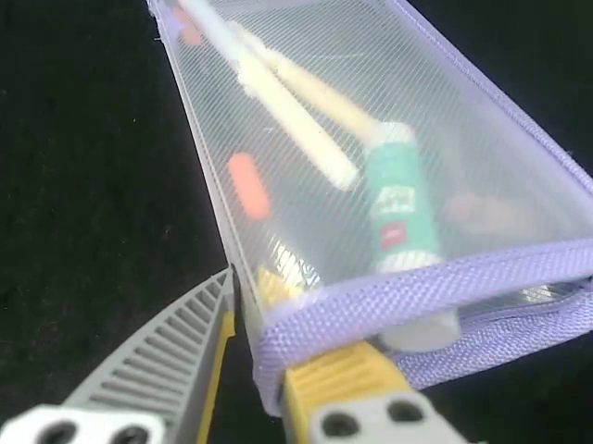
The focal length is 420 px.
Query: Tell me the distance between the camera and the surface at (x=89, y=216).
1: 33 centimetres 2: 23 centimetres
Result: 2: 23 centimetres
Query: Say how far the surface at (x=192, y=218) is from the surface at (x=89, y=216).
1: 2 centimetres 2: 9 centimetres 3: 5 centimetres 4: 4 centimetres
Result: 3: 5 centimetres
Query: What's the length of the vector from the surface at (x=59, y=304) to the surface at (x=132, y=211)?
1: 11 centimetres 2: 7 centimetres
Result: 2: 7 centimetres
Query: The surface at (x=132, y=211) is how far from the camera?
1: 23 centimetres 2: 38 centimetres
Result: 1: 23 centimetres
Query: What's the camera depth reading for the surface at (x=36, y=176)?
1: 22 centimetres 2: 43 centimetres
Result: 1: 22 centimetres
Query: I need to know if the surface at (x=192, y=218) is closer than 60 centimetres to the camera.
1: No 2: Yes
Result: 2: Yes
